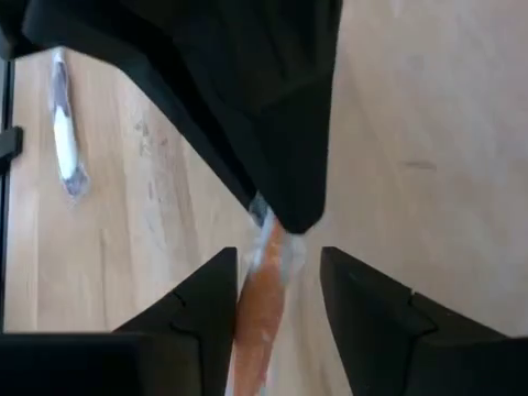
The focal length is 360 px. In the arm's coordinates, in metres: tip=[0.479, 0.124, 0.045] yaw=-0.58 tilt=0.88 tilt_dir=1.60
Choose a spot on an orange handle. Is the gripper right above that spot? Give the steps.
Orange handle: at (260, 303)
Going straight down, the gripper lands at: (279, 259)
Error right in the image ≈ 0.002 m
Error up in the image ≈ -0.013 m
Image right, in the arm's axes = (cos(yaw), sin(yaw)) = (cos(-0.58), sin(-0.58)) = (0.836, -0.548)
Image up, in the arm's axes = (-sin(yaw), cos(yaw)) = (0.548, 0.836)
Move = error right × image right + error up × image up = 0.002 × (0.836, -0.548) + (-0.013) × (0.548, 0.836) = (-0.005, -0.012) m
Goal = tip + move = (0.479, 0.124) + (-0.005, -0.012) = (0.474, 0.112) m
Length of the move = √((-0.005)² + (-0.012)²) = 0.013 m
Lined up (within 0.02 m)? 0.013 < 0.02, so yes
